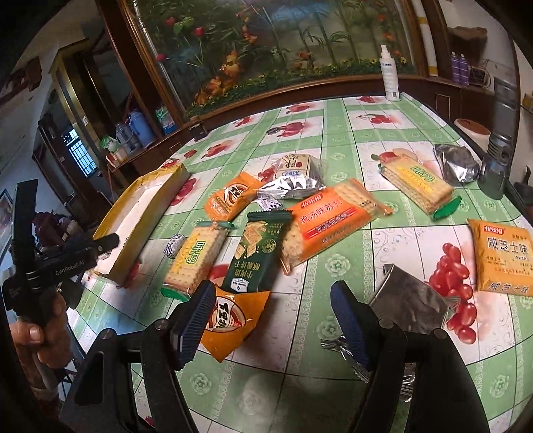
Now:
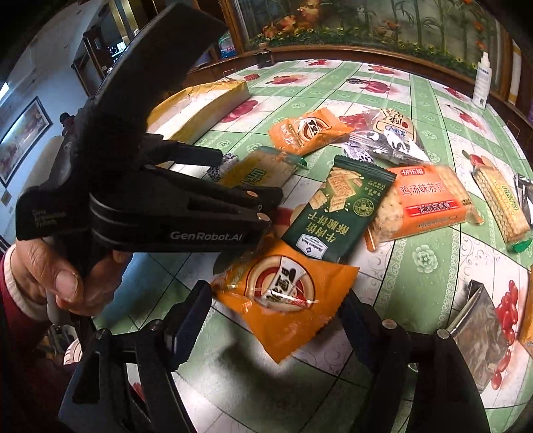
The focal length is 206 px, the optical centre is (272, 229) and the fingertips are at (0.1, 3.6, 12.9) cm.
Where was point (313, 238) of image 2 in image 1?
[239, 279]
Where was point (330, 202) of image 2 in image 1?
[247, 250]
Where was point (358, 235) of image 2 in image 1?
[267, 267]
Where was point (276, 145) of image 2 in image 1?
[211, 217]
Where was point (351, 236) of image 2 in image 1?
[263, 269]
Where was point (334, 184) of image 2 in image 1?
[248, 236]
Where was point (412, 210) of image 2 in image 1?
[310, 233]
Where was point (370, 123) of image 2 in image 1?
[274, 174]
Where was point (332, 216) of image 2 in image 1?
[249, 259]
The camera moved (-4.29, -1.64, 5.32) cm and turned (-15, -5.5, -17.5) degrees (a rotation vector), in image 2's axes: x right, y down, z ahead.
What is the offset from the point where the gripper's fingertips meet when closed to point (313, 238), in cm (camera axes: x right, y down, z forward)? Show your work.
Match in image 1: (239, 279)
Lens distortion: small
Without the rotation = (239, 279) rotated by (15, 5.5, 17.5) degrees = (254, 216)
Shift in x = 254 - 313 = -59 px
Pixels from centre = 254 - 272 = -18 px
Depth = (focal length * move right - pixels from centre * move ahead) / shift = (206 * (-4.29) - (-18) * 5.32) / (-59) = (-883.74 - (-95.76)) / (-59) = -787.98 / (-59) = 13.4 cm
Right of the camera = (x - centre x) * depth / focal length = (313 - 272) * 13.4 / 206 = 2.7 cm
Down from the camera = (y - centre y) * depth / focal length = (238 - 229) * 13.4 / 206 = 0.6 cm
From the fingertips = (right, down, depth) - fingertips = (2.7, 0.6, 13.4) - (0.1, 3.6, 12.9) = (2.6, -3.0, 0.5) cm
Would the fingertips close on that exact spot? no
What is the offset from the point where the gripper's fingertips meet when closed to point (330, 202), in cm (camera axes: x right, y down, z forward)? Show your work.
Match in image 1: (247, 250)
Lens distortion: small
Without the rotation = (247, 250) rotated by (15, 5.5, 17.5) degrees = (270, 191)
Shift in x = 270 - 330 = -60 px
Pixels from centre = 270 - 272 = -2 px
Depth = (focal length * move right - pixels from centre * move ahead) / shift = (206 * (-4.29) - (-2) * 5.32) / (-60) = (-883.74 - (-10.64)) / (-60) = -873.1 / (-60) = 14.6 cm
Right of the camera: about 4.3 cm
Down from the camera: about -2.0 cm
From the fingertips = (right, down, depth) - fingertips = (4.3, -2.0, 14.6) - (0.1, 3.6, 12.9) = (4.2, -5.6, 1.7) cm
Would the fingertips close on that exact spot? no
